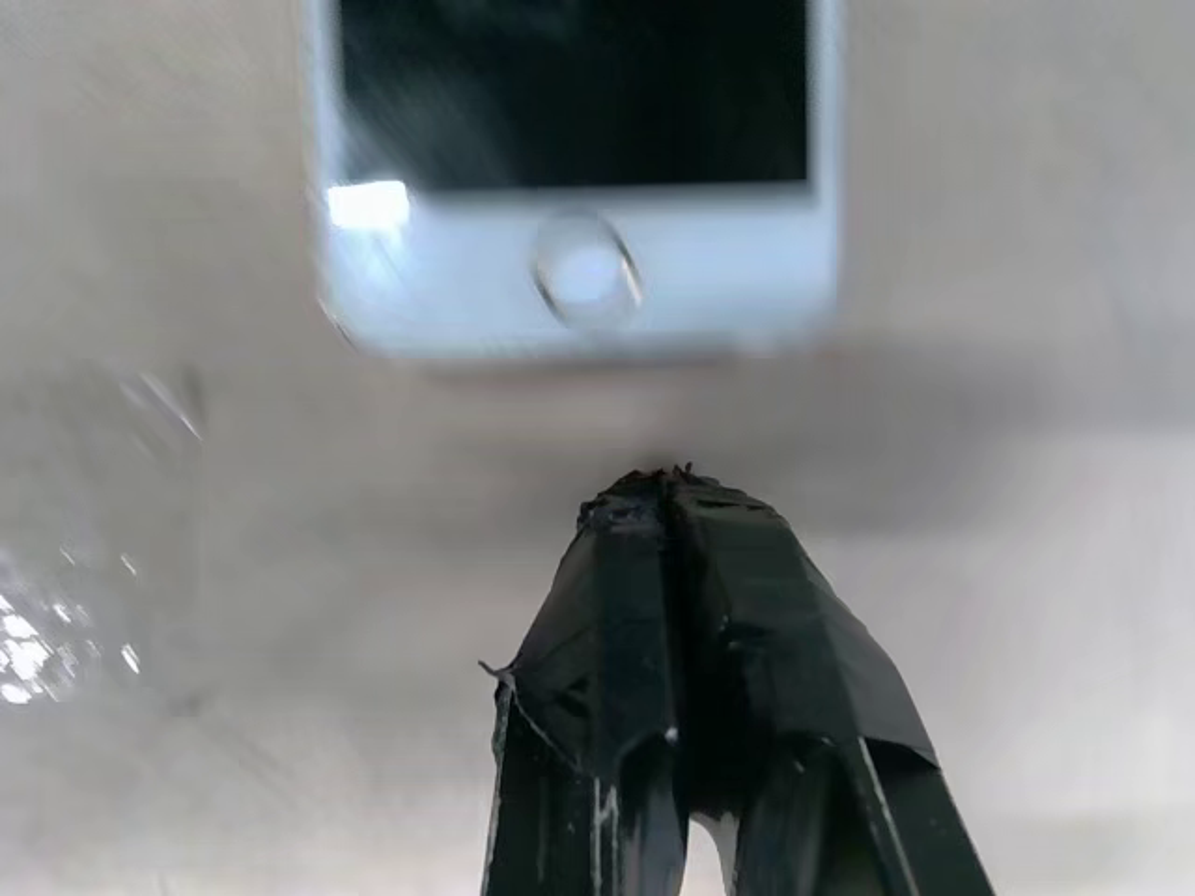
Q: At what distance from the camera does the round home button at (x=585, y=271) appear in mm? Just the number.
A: 85
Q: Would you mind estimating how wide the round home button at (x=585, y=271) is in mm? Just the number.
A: 11
